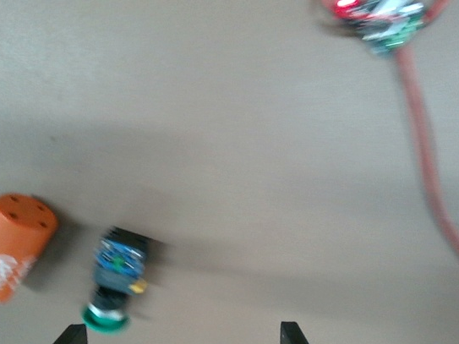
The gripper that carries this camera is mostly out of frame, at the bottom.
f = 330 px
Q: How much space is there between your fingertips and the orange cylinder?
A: ~0.150 m
